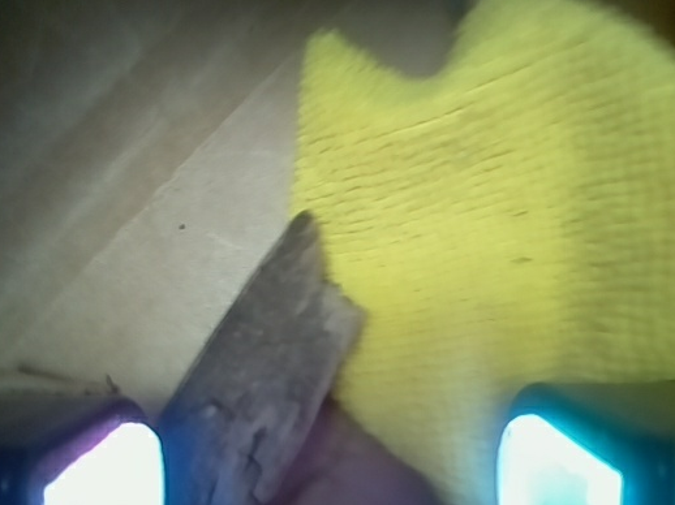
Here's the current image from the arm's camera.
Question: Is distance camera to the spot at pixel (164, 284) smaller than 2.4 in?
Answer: No

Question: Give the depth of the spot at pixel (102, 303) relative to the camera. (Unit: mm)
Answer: Roughly 100 mm

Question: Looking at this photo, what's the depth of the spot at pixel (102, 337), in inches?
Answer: Roughly 3.9 in

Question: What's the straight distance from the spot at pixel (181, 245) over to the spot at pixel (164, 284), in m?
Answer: Roughly 0.010 m

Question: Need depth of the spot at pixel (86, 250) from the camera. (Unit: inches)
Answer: Roughly 4.0 in

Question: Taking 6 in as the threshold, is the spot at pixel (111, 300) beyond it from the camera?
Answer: No

